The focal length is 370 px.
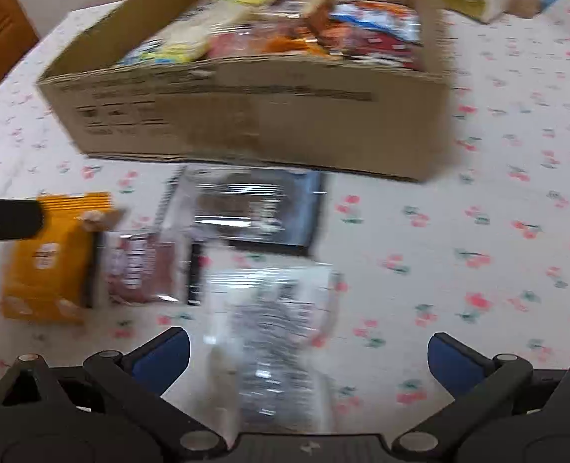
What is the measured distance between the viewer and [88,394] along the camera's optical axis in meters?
0.076

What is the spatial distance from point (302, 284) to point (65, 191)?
19.2 cm

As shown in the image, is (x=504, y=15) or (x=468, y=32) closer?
(x=468, y=32)

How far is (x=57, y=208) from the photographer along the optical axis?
0.196 meters

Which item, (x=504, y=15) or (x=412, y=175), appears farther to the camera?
(x=504, y=15)

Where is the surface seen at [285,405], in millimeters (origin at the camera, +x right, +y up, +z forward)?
(-1, -78, 155)

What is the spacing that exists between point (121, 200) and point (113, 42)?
14.2 cm

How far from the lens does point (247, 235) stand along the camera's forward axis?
186 millimetres

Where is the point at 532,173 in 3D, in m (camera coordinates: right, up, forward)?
(0.164, 0.041, 0.206)

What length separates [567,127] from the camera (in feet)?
0.745

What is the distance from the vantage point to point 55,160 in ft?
0.863

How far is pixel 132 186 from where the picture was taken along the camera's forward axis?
234 mm

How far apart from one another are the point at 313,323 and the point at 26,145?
1.018 ft

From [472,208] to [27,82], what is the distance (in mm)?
497

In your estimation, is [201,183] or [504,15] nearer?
[201,183]

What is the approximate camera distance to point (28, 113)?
1.028 ft

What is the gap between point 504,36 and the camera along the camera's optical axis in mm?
302
